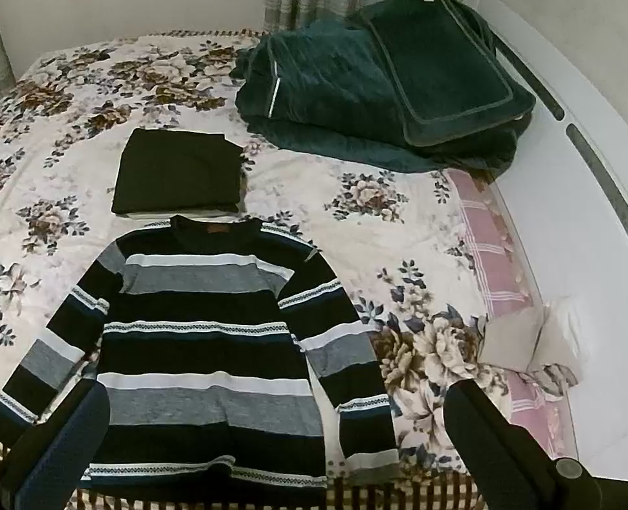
What distance is the spot at column 70, row 107 from the camera at, in millimetres? Number only.
1103
In terms of distance to the camera, which is greater: the spot at column 313, row 12 or the spot at column 26, row 263?
spot at column 313, row 12
How far are the spot at column 432, row 129 and the spot at column 313, row 12 from each other, in millimetres? Number only.
992
In this picture, how far from the camera is the spot at column 294, row 402, in millimetres? Number only.
676
depth of the spot at column 254, row 199
In millimetres, please. Number only.
951
How far from the camera would you say the spot at column 261, row 135 is, in millimetres? Number only.
1112
